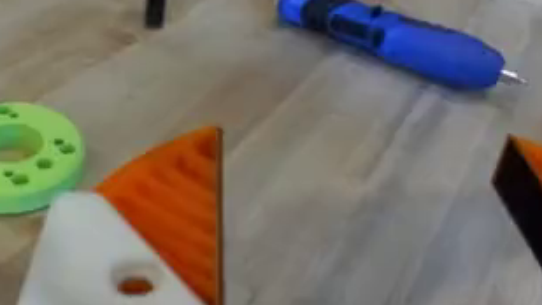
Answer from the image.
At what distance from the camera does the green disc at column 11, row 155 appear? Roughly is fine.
Relative to the camera, the green disc at column 11, row 155 sits at a depth of 39cm.

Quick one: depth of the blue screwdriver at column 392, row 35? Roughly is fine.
The blue screwdriver at column 392, row 35 has a depth from the camera of 57cm.

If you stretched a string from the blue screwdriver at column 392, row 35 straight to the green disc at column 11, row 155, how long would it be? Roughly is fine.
The distance from the blue screwdriver at column 392, row 35 to the green disc at column 11, row 155 is 34cm.

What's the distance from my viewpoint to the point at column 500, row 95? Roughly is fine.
The point at column 500, row 95 has a depth from the camera of 58cm.

